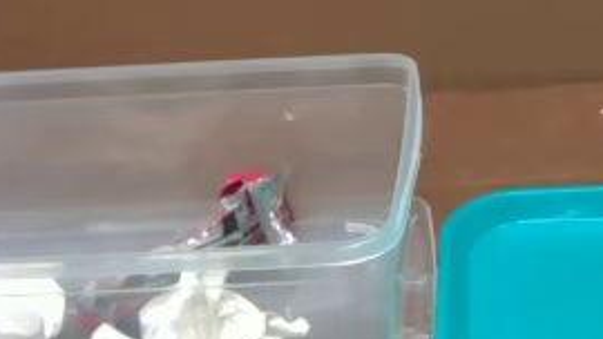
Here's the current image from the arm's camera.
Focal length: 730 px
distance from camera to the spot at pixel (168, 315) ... 29.6 cm
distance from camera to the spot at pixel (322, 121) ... 41.3 cm
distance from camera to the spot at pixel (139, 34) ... 64.6 cm
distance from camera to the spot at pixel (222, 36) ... 63.3 cm
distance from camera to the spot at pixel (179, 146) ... 43.8 cm
